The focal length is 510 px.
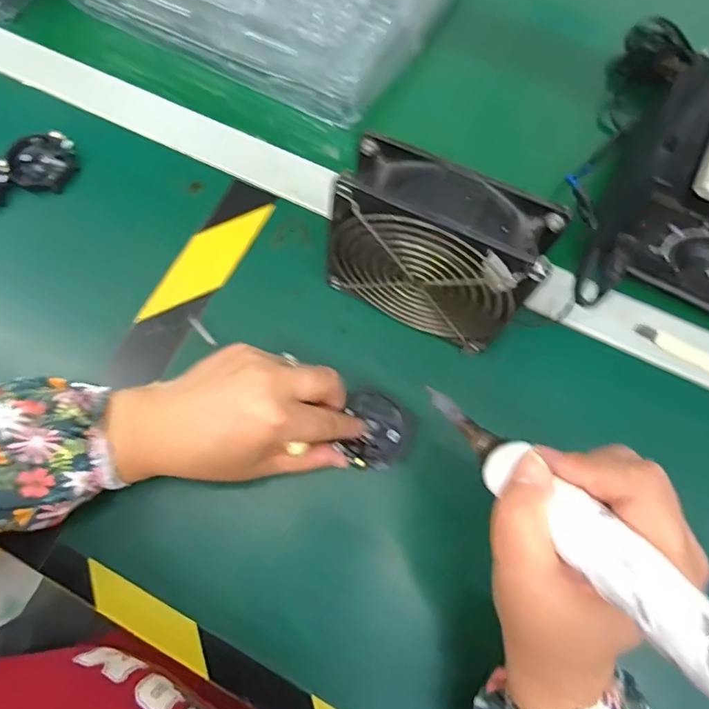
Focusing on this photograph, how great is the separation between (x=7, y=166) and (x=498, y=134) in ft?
1.830

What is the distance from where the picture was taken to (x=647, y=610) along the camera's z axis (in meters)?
0.168

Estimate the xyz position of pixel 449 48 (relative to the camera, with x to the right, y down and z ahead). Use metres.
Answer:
(0.117, -0.383, 0.637)

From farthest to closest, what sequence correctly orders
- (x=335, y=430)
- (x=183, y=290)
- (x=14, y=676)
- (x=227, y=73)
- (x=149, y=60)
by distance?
1. (x=149, y=60)
2. (x=227, y=73)
3. (x=183, y=290)
4. (x=335, y=430)
5. (x=14, y=676)

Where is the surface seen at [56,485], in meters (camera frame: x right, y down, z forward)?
(-0.161, 0.070, 0.267)

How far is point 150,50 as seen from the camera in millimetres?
483

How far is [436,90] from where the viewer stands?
660 mm

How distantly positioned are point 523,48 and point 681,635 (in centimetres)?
64.9

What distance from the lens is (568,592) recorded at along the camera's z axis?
0.647ft

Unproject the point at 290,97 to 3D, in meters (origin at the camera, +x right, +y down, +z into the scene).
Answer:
(-0.058, -0.230, 0.447)

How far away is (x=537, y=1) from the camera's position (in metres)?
0.589

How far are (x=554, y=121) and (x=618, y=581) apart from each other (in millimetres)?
604

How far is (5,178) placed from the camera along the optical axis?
36.9 centimetres

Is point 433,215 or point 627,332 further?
point 627,332

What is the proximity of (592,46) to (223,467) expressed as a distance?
61.6 cm

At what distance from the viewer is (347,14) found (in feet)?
1.308

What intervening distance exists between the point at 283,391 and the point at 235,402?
0.090ft

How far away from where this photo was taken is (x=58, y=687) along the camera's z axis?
0.695 feet

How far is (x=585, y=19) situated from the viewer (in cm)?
58.2

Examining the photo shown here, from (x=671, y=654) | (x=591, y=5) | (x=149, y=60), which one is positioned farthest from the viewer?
(x=591, y=5)

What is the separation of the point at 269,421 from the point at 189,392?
56 mm

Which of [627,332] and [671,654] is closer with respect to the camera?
[671,654]

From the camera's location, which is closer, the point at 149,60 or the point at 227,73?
the point at 227,73
